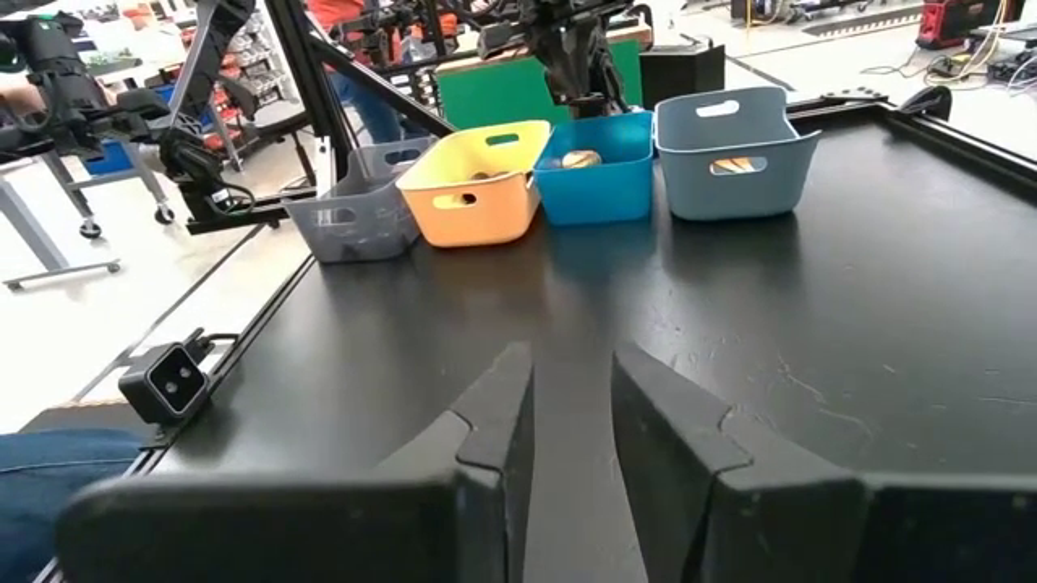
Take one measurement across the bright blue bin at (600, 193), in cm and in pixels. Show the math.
Real span ≈ 11.8 cm
Edge pixels: (533, 174), (651, 165)
Apparent span = √((651 - 533)² + (174 - 165)²) = 118 px
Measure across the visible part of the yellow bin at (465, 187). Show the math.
Real span ≈ 13.3 cm
Edge pixels: (404, 196), (531, 180)
Apparent span = √((531 - 404)² + (196 - 180)²) = 128 px
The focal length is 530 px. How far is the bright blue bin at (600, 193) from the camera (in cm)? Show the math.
Depth = focal length · real span / apparent span = 530 · 11.8 / 118 = 53.0 cm
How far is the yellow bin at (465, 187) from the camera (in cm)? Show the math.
Depth = focal length · real span / apparent span = 530 · 13.3 / 128 = 55.1 cm
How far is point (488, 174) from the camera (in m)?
0.736
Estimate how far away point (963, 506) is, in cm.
3.5
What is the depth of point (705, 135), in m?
0.651
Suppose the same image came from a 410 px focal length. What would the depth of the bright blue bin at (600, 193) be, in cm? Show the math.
Depth = focal length · real span / apparent span = 410 · 11.8 / 118 = 41.0 cm
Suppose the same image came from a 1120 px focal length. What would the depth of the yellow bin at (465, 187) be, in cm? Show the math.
Depth = focal length · real span / apparent span = 1120 · 13.3 / 128 = 116.4 cm
